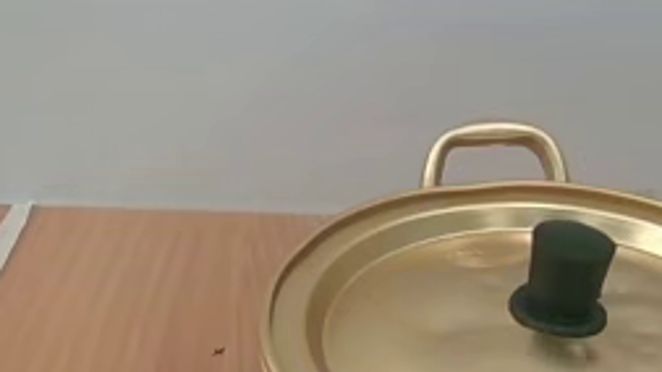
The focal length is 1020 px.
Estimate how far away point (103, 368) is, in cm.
38.0
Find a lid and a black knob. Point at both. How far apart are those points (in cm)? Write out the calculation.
Lid: at (448, 352), depth ≈ 27.3 cm
Black knob: at (571, 258), depth ≈ 27.0 cm
Offset in the image plane ≈ 4.1 cm
Depth offset = 27.3 − 27.0 = 0.3 cm
Distance = √(offset in the image plane² + depth offset²) = √(4.1² + 0.3²) = 4.1 cm
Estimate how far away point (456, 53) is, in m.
0.46
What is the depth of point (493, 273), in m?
0.30
